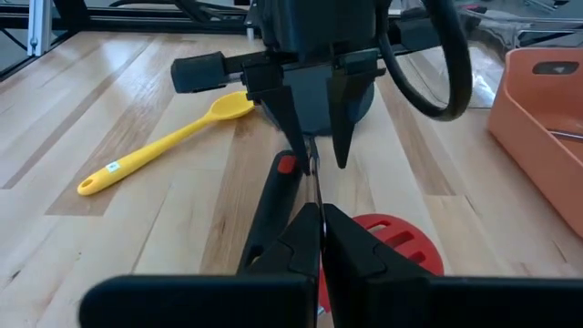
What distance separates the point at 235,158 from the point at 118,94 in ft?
0.652

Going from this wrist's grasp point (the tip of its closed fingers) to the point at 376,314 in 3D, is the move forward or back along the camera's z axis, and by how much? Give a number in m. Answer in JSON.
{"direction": "back", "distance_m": 0.055}

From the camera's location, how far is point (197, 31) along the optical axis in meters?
0.525

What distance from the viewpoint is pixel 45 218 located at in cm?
23.1

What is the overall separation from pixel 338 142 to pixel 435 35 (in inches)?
3.76

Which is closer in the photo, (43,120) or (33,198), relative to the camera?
(33,198)

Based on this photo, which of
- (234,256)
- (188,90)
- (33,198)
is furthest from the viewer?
(33,198)

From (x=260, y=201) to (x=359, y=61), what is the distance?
119 mm

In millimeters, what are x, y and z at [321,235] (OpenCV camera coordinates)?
(8, 19, 82)

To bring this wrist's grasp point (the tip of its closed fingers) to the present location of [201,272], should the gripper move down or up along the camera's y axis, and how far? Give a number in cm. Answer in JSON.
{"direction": "down", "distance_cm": 5.4}

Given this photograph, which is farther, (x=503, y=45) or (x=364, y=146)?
(x=503, y=45)

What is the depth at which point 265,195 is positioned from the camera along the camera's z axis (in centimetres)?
22.3

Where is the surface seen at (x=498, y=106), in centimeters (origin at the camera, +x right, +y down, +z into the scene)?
(21.0, -6.0, 29.9)

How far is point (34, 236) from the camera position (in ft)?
0.716

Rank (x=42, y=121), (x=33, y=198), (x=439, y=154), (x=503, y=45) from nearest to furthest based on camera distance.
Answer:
1. (x=33, y=198)
2. (x=439, y=154)
3. (x=42, y=121)
4. (x=503, y=45)

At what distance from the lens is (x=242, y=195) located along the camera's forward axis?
0.252 metres

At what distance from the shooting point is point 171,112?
343 mm

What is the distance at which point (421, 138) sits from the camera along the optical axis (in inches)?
12.48

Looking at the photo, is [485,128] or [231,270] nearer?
[231,270]

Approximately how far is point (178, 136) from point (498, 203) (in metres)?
0.296

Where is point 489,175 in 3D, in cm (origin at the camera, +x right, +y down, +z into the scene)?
(18.5, 0.9, 27.6)

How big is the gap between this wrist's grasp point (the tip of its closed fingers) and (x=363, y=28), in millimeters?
97

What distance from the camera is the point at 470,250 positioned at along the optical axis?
8.58 inches

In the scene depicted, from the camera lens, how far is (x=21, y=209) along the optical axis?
0.775 ft

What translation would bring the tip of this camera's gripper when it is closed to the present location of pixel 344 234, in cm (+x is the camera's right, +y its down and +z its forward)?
(0.3, 0.0, -3.1)

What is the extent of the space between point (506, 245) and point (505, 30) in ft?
1.072

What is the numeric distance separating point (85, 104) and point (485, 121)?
0.469m
